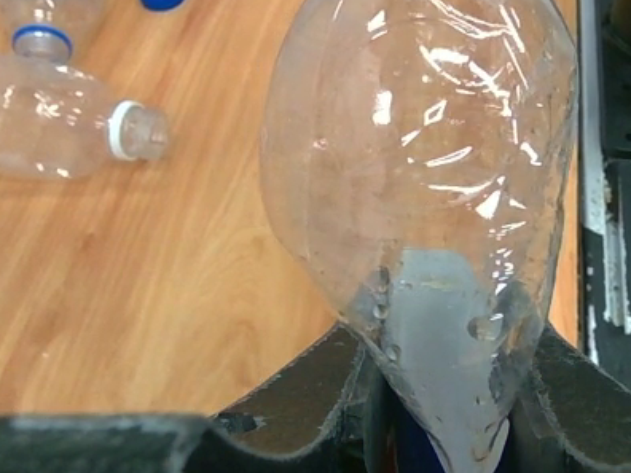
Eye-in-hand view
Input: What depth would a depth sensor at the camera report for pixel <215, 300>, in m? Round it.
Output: 0.37 meters
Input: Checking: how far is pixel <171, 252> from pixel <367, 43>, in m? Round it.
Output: 0.31 meters
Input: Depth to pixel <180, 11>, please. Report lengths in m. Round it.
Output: 0.48 meters
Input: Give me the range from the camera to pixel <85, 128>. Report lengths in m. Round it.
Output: 0.38 meters
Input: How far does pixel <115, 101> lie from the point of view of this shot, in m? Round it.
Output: 0.39 meters
